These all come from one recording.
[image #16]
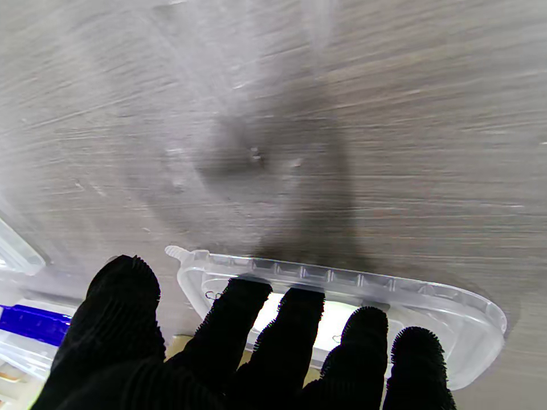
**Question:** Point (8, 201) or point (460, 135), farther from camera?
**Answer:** Point (8, 201).

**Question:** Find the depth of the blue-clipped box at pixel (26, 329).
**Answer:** 30.6 centimeters.

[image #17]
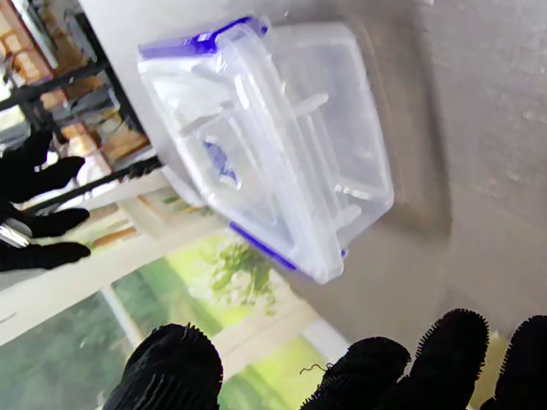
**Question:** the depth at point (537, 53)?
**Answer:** 14.4 centimeters.

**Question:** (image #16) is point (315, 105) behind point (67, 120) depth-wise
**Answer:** No.

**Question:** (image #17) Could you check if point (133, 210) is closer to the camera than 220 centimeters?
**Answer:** Yes.

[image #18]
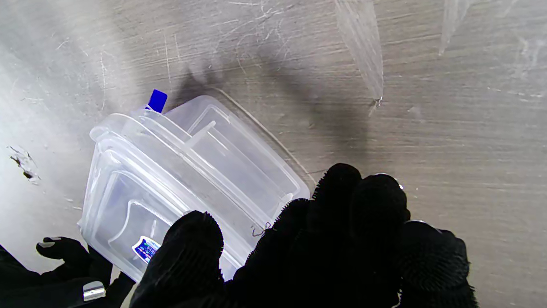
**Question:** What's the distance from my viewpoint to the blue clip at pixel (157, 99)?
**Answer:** 21.7 centimeters.

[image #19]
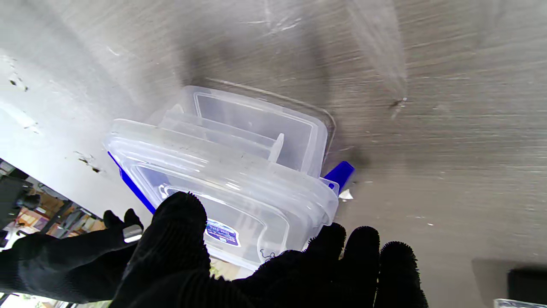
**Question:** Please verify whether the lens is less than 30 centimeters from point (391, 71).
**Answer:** Yes.

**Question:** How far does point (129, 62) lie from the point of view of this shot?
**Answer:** 18.5 centimeters.

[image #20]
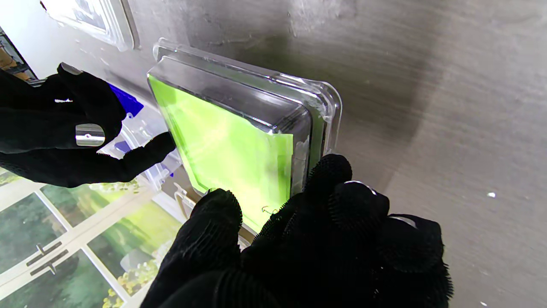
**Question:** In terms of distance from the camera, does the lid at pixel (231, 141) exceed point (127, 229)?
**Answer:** No.

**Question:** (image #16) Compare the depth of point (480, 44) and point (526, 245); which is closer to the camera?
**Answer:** Point (480, 44).

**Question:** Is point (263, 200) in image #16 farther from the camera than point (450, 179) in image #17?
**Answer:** No.

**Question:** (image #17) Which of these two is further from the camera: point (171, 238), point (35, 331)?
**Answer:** Point (171, 238).

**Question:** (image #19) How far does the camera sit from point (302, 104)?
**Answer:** 16.2 centimeters.

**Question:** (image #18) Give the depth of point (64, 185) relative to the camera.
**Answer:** 38.0 centimeters.

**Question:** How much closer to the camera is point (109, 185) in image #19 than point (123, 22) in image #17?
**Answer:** 14.1 centimeters.

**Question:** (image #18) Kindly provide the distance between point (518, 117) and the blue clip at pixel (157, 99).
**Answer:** 23.5 centimeters.

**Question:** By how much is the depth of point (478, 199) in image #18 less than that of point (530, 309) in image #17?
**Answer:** 3.6 centimeters.

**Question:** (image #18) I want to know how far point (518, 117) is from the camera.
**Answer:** 14.0 centimeters.

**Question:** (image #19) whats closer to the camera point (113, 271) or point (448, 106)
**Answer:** Point (448, 106).

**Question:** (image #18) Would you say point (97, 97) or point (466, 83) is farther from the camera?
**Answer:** Point (97, 97).

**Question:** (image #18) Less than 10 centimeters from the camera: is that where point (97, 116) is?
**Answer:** No.

